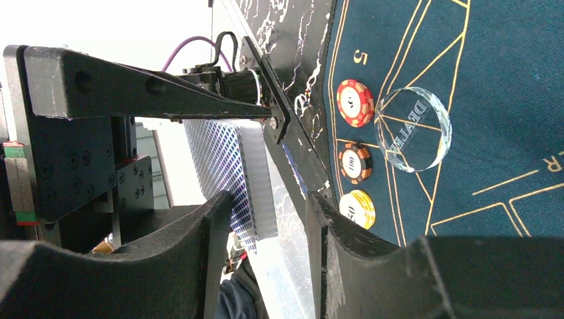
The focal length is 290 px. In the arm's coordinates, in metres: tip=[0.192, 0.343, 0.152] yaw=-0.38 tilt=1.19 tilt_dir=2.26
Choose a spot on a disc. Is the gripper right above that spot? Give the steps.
Disc: pixel (355, 101)
Going straight down, the gripper lands at: (437, 156)
Offset right in the image ≈ -0.084 m
Offset up in the image ≈ 0.024 m
Image right, in the arm's axes = (cos(yaw), sin(yaw)) = (cos(-0.38), sin(-0.38)) = (0.929, -0.371)
Image up, in the arm's axes = (-sin(yaw), cos(yaw)) = (0.371, 0.929)
Move = offset right · image right + offset up · image up = -0.084 · (0.929, -0.371) + 0.024 · (0.371, 0.929) = (-0.069, 0.053) m
Target = tip + move = (0.192, 0.343) + (-0.069, 0.053) = (0.123, 0.396) m
Length of the move = √((-0.069)² + 0.053²) = 0.087 m
Lined up (within 0.02 m)? 0.087 ≥ 0.02, so no
